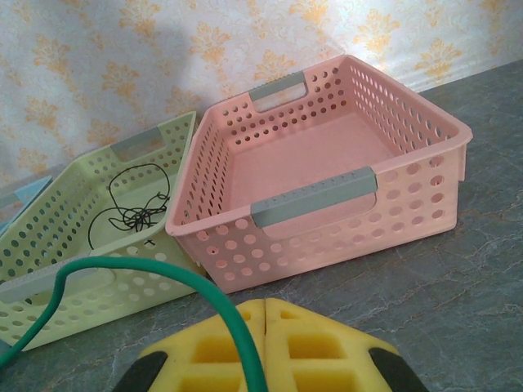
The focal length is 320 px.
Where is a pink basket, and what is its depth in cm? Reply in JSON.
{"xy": [374, 196], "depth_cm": 21.6}
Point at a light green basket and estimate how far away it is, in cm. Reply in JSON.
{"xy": [46, 238], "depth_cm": 37.7}
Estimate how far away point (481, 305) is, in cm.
19.0
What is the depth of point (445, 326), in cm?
18.7
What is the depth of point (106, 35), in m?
0.425
